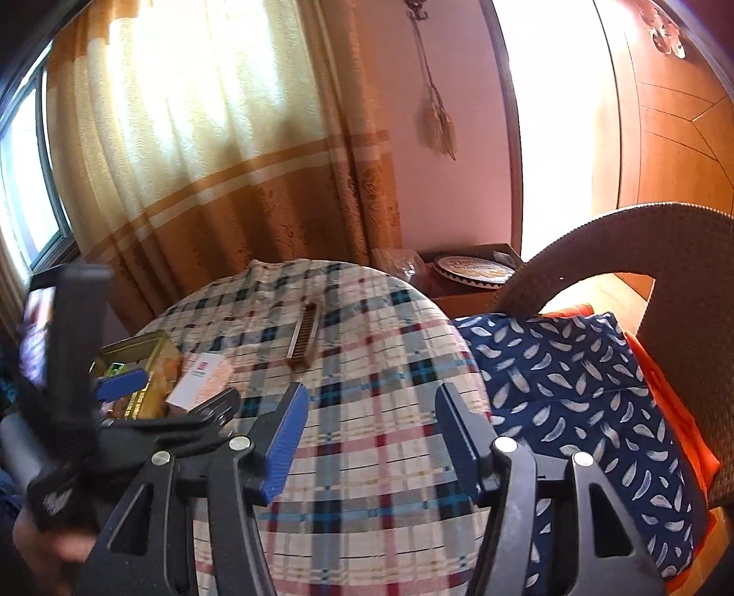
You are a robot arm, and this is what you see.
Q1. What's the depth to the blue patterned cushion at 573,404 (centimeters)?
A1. Approximately 22.8 cm.

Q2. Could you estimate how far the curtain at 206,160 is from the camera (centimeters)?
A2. Looks like 51.5 cm.

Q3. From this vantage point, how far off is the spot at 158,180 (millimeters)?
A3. 504 mm.

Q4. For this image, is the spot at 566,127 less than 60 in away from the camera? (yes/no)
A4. yes

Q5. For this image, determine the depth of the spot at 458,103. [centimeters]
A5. 62.6 cm from the camera.

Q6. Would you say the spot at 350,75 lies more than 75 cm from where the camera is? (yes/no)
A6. no

